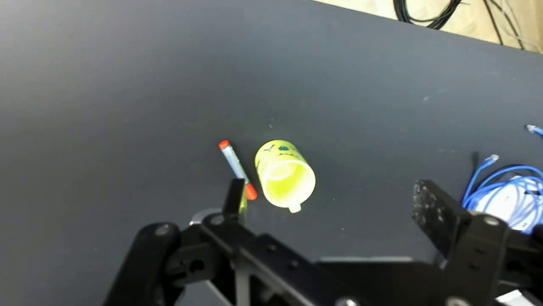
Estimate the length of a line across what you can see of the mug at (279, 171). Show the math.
Real span ≈ 12.5 cm
Edges: (260, 146), (303, 202)
Span in pixels = √((303 − 260)² + (202 − 146)²) = 71 px
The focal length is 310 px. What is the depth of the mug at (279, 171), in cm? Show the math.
Distance = focal length × real span / span in pixels = 310 × 12.5 / 71 = 54.6 cm
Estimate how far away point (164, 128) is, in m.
0.524
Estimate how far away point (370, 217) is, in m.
0.695
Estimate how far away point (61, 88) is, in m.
0.469
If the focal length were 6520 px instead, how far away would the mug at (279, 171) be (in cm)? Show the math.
Distance = focal length × real span / span in pixels = 6520 × 12.5 / 71 = 1147.9 cm
